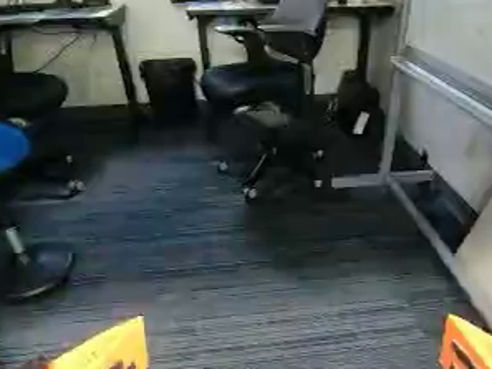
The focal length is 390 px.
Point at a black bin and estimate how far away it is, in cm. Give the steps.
Pixel: (168, 78)
Edge pixels: (167, 60), (170, 125)
Size in pixels = √((170 − 167)² + (125 − 60)²) = 65 px
Physical size ≈ 42.6 cm
Depth = focal length × physical size ÷ size in pixels = 390 × 42.6 ÷ 65 = 255.6 cm
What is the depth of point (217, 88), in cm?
176.9
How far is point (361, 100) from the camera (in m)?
2.609
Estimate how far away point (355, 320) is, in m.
1.378
